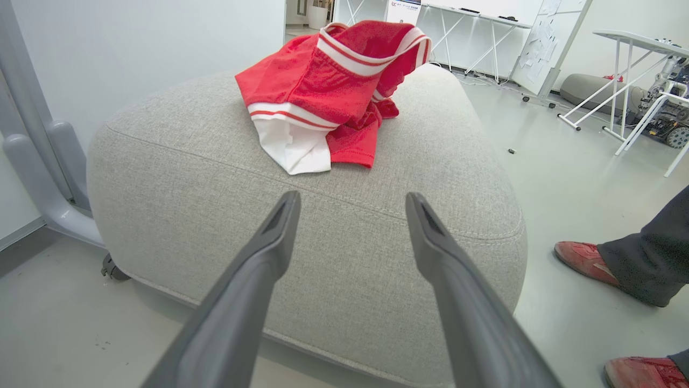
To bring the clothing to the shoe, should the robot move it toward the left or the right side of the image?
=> right
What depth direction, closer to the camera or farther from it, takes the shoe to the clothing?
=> closer
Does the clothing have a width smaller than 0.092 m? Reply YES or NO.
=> NO
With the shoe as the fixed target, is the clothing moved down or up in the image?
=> down
